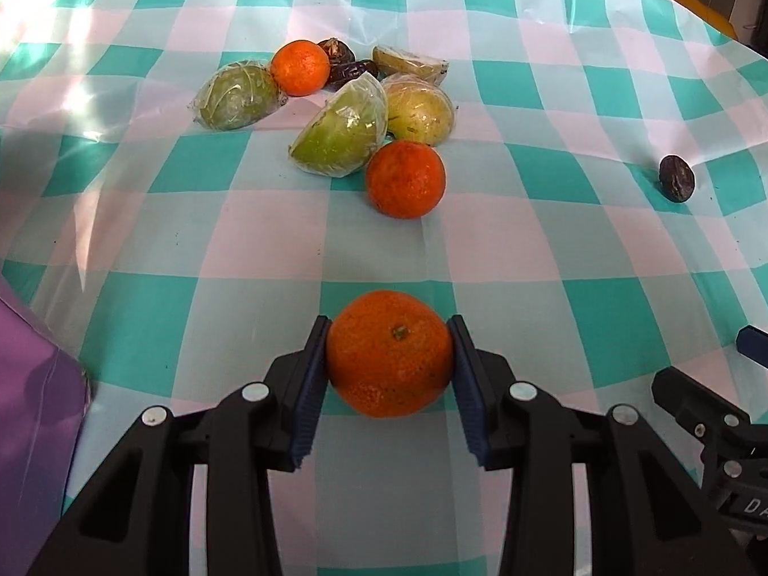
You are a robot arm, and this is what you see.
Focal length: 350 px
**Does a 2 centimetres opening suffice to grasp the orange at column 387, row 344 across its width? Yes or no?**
No.

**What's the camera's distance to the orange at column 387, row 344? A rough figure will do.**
10 centimetres.

